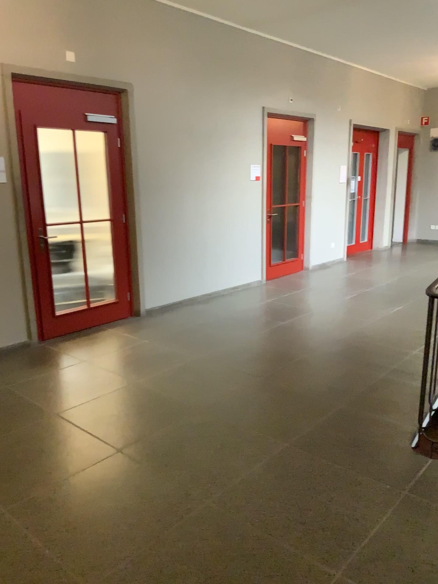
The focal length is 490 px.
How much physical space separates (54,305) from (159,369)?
1.51 meters

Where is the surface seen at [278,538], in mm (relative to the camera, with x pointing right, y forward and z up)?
(258, 2074, -1081)

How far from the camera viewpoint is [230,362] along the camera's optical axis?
410cm

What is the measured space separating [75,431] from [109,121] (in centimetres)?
320

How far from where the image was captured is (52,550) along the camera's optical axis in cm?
202

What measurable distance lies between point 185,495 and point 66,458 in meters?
0.75

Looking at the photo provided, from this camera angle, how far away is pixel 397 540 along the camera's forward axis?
2.06 metres

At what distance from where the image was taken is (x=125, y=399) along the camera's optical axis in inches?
134

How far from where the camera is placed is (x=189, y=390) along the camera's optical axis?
11.7ft

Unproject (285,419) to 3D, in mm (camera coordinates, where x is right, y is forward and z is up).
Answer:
(431, 3113, -861)

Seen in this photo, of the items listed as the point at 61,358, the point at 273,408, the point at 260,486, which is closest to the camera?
the point at 260,486

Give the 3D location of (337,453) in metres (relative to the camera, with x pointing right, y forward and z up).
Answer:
(0.67, 2.71, -0.94)

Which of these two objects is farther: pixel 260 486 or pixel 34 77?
pixel 34 77

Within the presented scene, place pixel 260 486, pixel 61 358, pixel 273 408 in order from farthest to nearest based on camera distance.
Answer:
pixel 61 358 → pixel 273 408 → pixel 260 486

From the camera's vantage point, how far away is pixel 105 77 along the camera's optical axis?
4773 millimetres

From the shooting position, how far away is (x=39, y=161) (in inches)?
176

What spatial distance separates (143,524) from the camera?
2166 mm

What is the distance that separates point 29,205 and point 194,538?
11.0ft

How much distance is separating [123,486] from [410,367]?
8.31 feet

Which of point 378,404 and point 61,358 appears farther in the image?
point 61,358

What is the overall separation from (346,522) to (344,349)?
2.32 metres

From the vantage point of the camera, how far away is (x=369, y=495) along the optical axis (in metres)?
2.35
